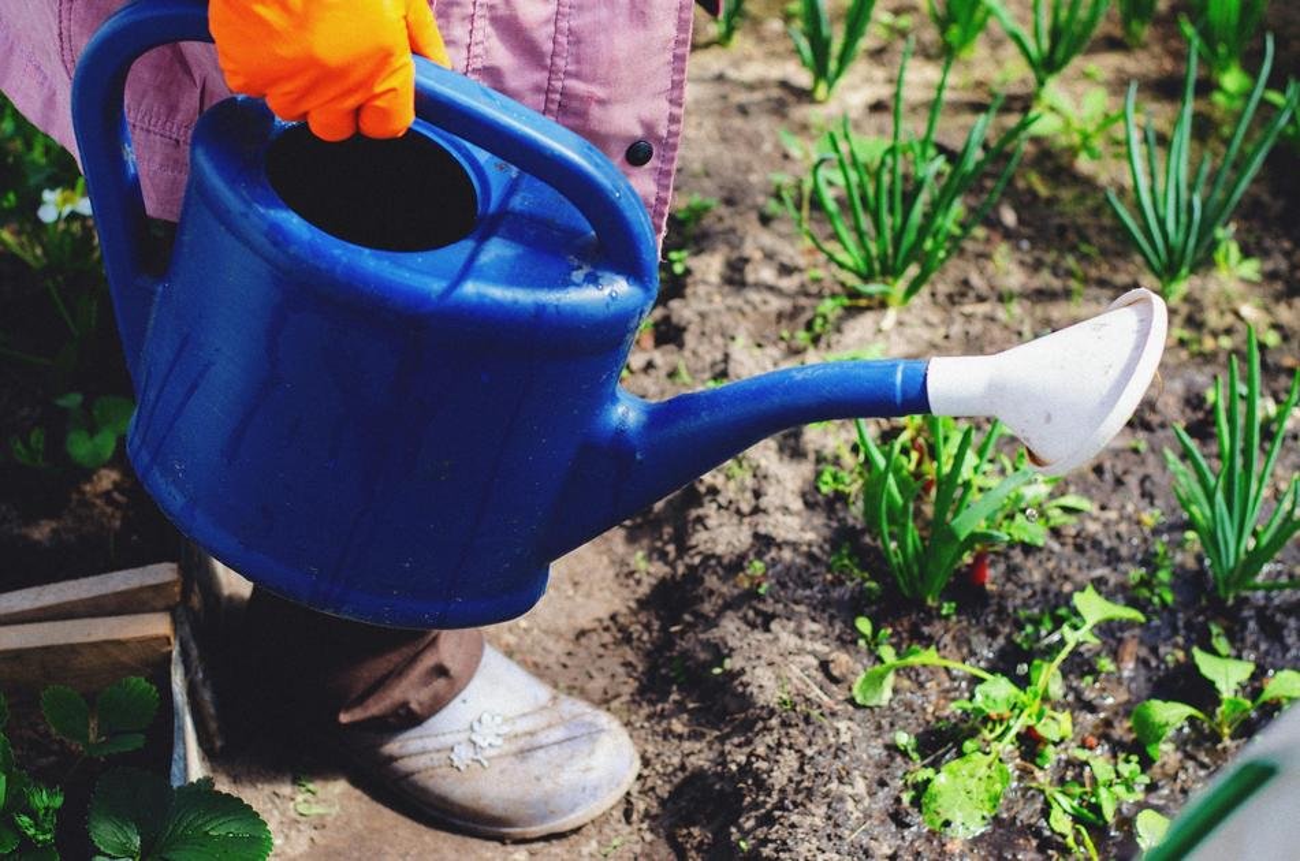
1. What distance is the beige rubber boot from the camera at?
1.425 meters, roughly.
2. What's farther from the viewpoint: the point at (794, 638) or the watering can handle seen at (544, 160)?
I'd go with the point at (794, 638).
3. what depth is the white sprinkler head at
Maybe 1.061 meters.
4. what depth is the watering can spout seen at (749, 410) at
Close to 1.129 meters.
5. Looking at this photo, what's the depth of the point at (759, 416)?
Roughly 1.129 meters from the viewpoint.
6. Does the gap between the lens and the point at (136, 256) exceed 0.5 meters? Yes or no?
Yes.
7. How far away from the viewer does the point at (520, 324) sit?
Estimated at 1.058 meters.
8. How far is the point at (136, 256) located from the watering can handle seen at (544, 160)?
I'd say 0.271 meters.
